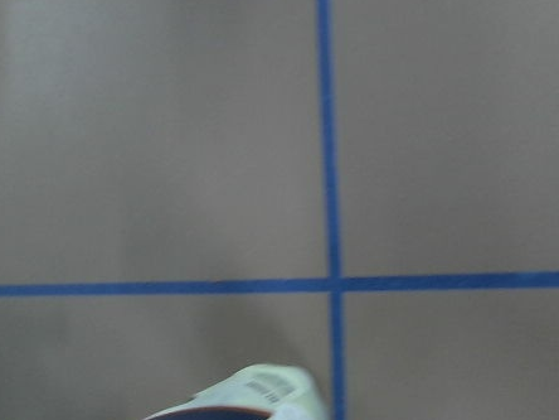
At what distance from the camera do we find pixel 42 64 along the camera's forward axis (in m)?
0.515

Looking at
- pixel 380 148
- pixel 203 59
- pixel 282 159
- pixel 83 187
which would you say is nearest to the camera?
pixel 380 148

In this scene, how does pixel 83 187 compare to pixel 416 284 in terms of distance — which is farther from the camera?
pixel 83 187

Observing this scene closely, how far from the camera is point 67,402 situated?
49.2cm

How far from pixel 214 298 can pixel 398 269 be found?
0.466ft

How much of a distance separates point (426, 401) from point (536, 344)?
7.9cm

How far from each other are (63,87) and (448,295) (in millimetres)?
362

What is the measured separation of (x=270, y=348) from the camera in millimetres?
422

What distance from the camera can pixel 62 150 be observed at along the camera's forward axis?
1.650ft

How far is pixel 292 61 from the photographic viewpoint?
423 millimetres

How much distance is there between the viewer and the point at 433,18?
38.4 centimetres

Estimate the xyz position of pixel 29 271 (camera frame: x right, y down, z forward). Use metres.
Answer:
(-0.220, 0.054, 0.513)

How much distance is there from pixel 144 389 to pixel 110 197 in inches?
6.19

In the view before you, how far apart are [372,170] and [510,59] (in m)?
0.111

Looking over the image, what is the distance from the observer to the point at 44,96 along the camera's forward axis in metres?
0.513

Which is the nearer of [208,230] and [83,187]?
[208,230]

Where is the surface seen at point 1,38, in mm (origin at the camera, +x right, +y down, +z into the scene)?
(-254, -157, 535)

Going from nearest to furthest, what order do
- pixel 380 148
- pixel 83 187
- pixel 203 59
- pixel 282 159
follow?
pixel 380 148
pixel 282 159
pixel 203 59
pixel 83 187

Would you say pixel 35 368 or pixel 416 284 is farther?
pixel 35 368

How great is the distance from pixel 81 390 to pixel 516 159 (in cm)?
38.4

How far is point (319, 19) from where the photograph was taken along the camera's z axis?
1.364 feet

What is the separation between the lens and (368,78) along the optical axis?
15.75 inches

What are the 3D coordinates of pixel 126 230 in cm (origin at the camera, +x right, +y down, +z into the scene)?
(-12.4, 1.6, 47.5)
